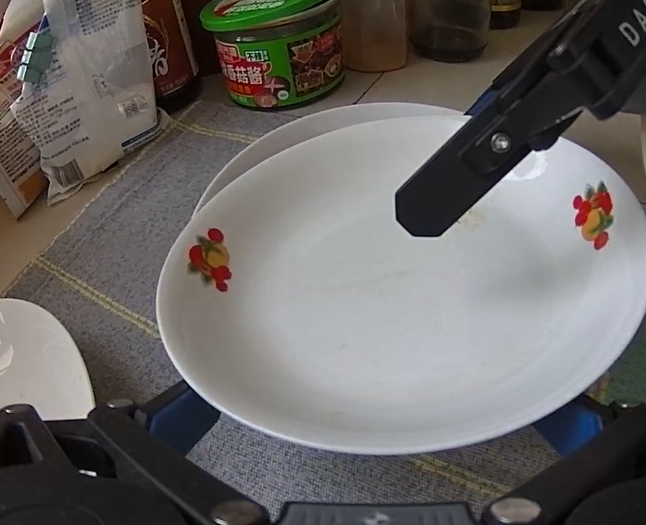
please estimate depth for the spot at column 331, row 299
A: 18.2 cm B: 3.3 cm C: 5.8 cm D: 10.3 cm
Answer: A
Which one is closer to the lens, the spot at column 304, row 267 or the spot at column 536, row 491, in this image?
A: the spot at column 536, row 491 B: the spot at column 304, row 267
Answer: A
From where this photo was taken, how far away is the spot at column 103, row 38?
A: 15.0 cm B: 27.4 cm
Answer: B
